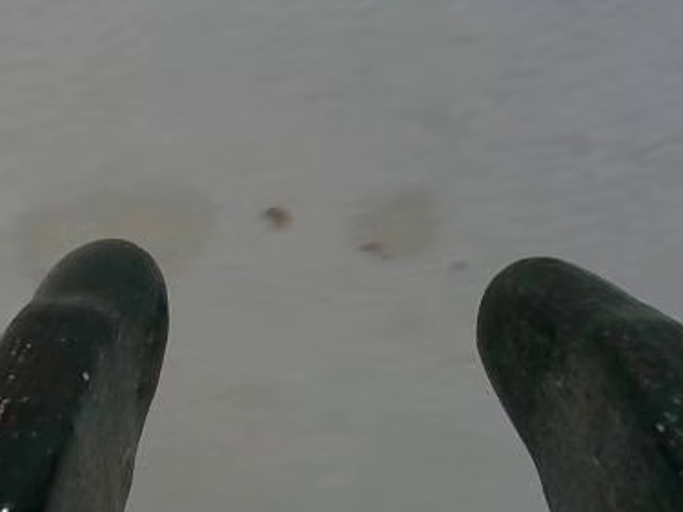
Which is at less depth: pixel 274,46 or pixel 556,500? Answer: pixel 556,500
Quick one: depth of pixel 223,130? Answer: around 25.3 centimetres
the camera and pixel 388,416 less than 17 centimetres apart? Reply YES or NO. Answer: NO
